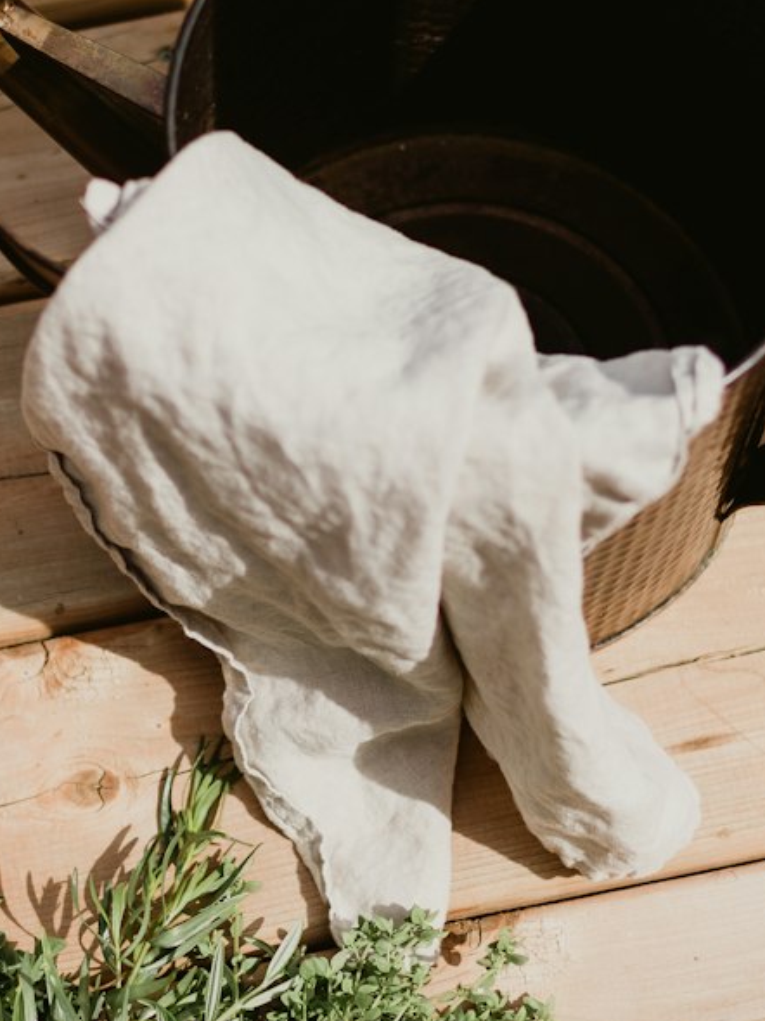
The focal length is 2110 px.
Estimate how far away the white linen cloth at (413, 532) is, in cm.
78.8
